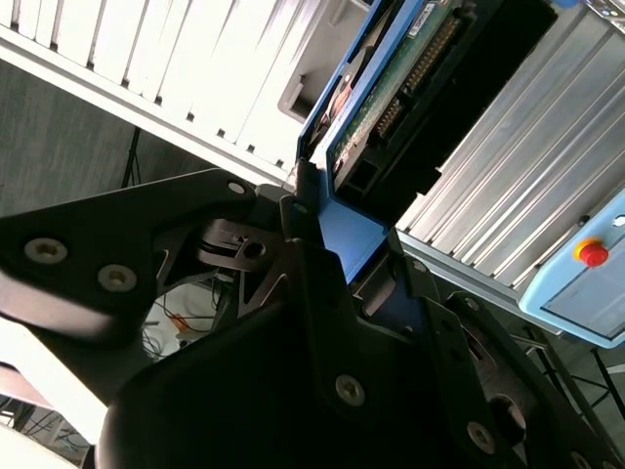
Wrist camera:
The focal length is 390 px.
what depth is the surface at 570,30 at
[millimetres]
It's roughly 405 mm from the lens.
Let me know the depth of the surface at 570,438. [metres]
I'd estimate 0.087 m.
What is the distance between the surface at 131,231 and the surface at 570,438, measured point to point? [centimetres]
My estimate is 10.8 cm.
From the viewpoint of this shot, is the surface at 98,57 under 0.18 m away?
No.
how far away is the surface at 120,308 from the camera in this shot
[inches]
Estimated at 2.6 in.
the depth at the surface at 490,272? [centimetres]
Roughly 57.1 cm from the viewpoint.
